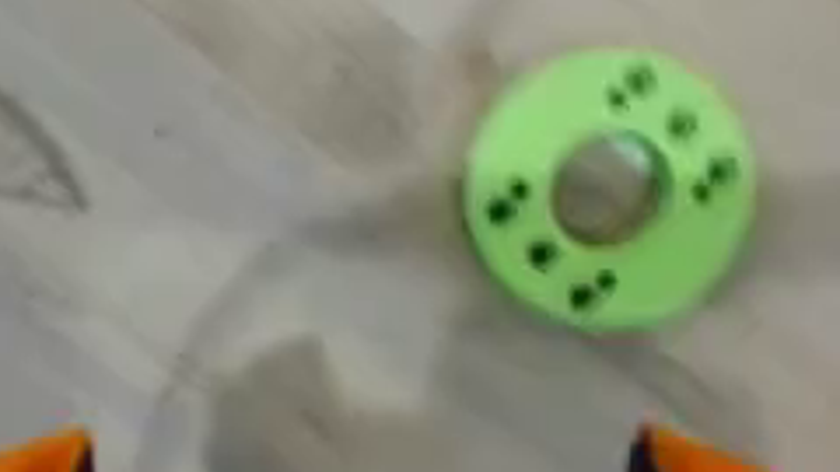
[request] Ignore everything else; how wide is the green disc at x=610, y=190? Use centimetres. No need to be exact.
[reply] 9cm
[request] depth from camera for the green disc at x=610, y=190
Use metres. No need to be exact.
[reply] 0.41m
